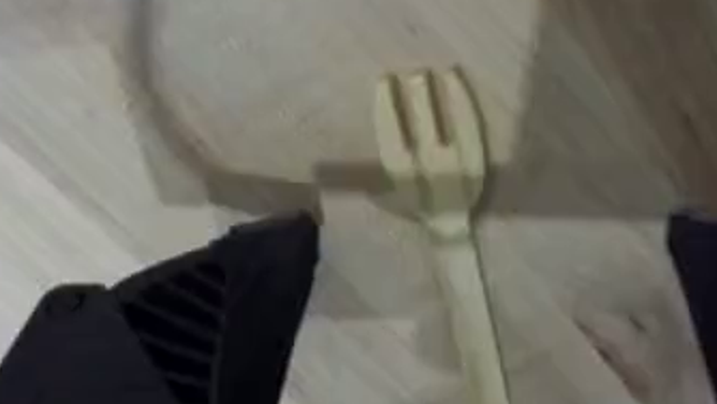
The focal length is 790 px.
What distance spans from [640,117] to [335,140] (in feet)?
0.242

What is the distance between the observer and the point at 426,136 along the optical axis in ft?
0.615

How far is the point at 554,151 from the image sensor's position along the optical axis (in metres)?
0.185

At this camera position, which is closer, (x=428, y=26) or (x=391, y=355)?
(x=428, y=26)

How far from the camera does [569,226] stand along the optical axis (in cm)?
19.6

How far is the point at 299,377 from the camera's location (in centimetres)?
24.5

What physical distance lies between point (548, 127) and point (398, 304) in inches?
2.73

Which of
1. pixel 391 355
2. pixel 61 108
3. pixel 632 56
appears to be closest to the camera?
pixel 632 56

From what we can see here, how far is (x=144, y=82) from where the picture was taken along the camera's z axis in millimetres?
198

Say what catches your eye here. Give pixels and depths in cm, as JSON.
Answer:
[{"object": "small pale wooden fork", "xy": [447, 226], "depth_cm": 19.9}]

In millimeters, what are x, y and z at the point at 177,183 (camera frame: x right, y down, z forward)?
(-46, -5, 213)

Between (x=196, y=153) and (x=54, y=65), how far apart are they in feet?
0.123

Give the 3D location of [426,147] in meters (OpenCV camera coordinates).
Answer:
(0.016, -0.013, 0.189)

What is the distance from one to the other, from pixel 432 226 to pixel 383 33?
0.170ft

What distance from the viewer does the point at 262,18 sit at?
0.182m

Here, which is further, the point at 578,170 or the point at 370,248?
the point at 370,248

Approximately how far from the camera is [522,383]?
0.230 meters

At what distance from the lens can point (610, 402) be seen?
8.99 inches
